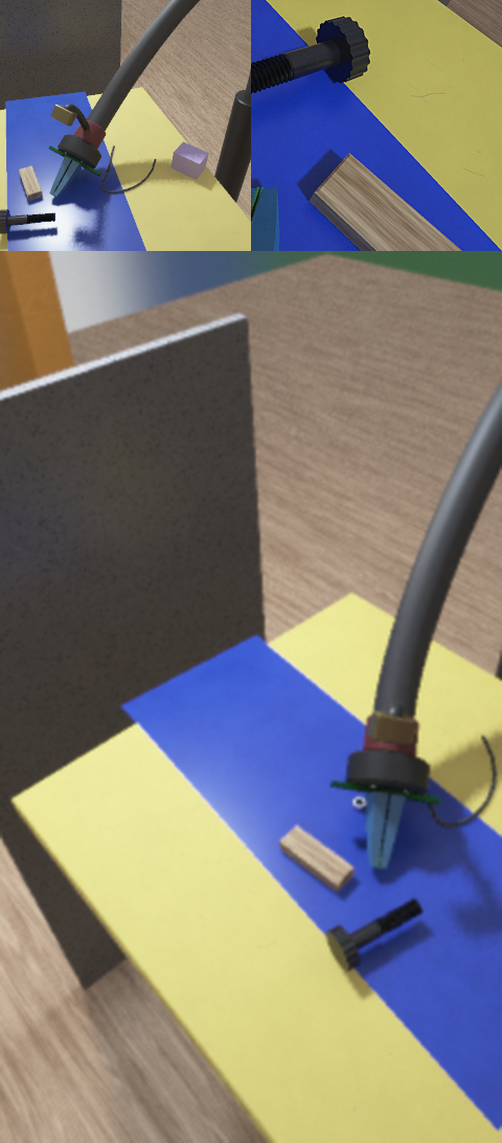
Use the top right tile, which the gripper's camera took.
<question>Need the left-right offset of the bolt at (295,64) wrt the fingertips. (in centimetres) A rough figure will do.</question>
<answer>right by 1 centimetre</answer>
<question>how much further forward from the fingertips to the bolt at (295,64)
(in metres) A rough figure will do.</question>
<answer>0.05 metres</answer>
